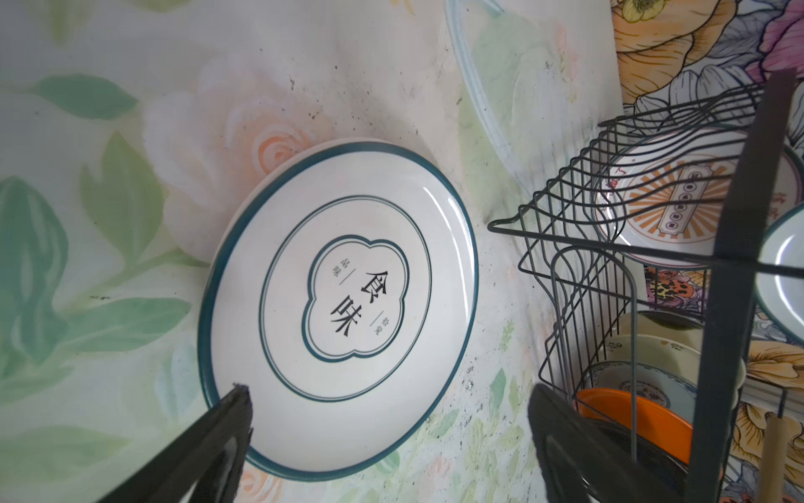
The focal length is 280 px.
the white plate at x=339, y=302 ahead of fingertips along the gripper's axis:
68 mm
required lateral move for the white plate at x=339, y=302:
left
